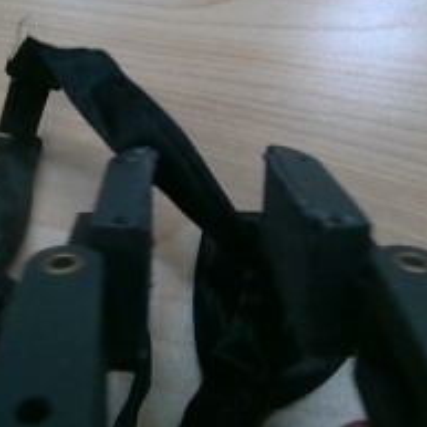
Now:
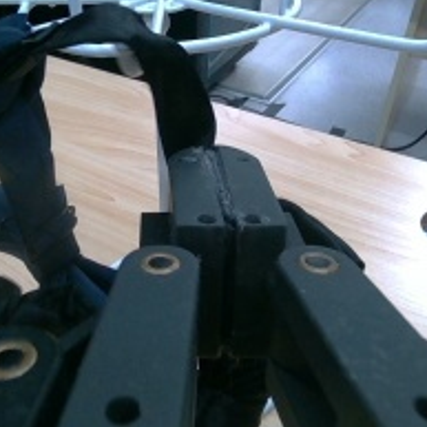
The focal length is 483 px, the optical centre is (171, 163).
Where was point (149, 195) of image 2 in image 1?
out of view
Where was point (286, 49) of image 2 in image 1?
out of view
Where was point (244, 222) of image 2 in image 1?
on the gripper
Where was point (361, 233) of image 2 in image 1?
out of view
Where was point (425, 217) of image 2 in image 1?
out of view
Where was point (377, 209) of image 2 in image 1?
out of view
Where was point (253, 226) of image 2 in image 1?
on the gripper
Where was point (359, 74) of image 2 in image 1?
out of view
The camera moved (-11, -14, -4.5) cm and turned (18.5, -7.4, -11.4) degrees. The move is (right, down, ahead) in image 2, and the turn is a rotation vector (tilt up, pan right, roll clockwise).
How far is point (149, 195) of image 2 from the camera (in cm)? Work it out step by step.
Match in image 1: out of view, so can't triangulate
Depth ~ 39.7 cm
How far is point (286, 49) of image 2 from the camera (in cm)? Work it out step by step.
Match in image 1: out of view, so can't triangulate
Depth ~ 222.9 cm
